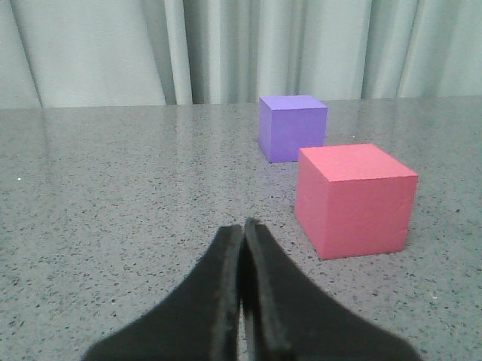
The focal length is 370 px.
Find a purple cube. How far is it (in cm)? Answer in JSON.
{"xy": [293, 126], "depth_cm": 38.9}
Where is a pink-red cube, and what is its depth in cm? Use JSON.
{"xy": [354, 198], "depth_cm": 23.4}
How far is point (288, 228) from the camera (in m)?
0.28
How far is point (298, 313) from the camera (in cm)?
6.8
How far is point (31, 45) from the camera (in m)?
0.57
